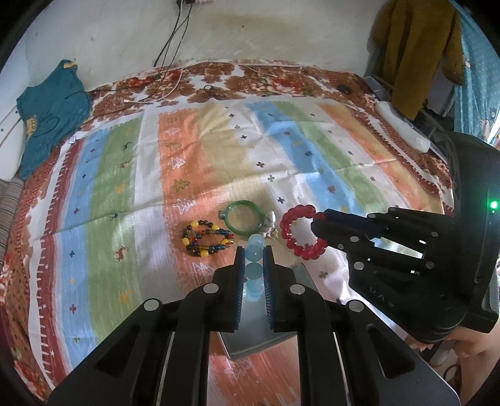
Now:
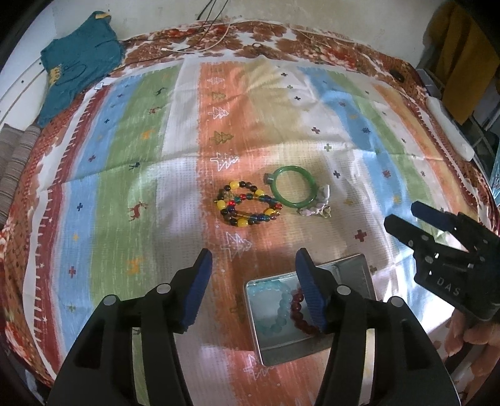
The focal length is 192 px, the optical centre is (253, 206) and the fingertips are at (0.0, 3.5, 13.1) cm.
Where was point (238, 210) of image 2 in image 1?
[199, 243]
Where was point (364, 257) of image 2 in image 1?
[310, 267]
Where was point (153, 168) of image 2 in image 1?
[129, 217]
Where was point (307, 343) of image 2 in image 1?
[273, 345]
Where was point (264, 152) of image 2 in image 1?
[215, 193]
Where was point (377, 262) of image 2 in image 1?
[327, 267]
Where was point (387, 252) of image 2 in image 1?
[337, 257]
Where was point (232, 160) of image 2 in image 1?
[190, 204]
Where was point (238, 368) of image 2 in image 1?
[219, 370]
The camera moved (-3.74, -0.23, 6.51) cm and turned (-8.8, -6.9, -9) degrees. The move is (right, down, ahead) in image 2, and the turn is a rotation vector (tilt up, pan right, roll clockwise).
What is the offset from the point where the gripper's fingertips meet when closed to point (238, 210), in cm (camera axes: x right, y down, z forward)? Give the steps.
Same point in image 1: (199, 243)
Lens distortion: too large to triangulate
Estimated depth ≈ 27.0 cm
Right of the camera = (x - centre x) × depth / focal length = (238 - 253) × 27.0 / 192 = -2.1 cm
Down from the camera = (y - centre y) × depth / focal length = (210 - 206) × 27.0 / 192 = 0.6 cm
From the fingertips = (right, down, depth) - fingertips = (-2.1, 0.6, 27.0) - (0.0, 3.5, 13.1) = (-2.1, -2.9, 13.9) cm
Would the fingertips close on that exact spot? no
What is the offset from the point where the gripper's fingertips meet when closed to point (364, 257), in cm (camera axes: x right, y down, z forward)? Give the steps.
Same point in image 1: (310, 267)
Lens distortion: too large to triangulate
Estimated depth ≈ 18.8 cm
Right of the camera ≈ 12.7 cm
Down from the camera ≈ 5.9 cm
From the fingertips = (right, down, depth) - fingertips = (12.7, 5.9, 18.8) - (0.0, 3.5, 13.1) = (12.7, 2.4, 5.7) cm
Would the fingertips close on that exact spot? no
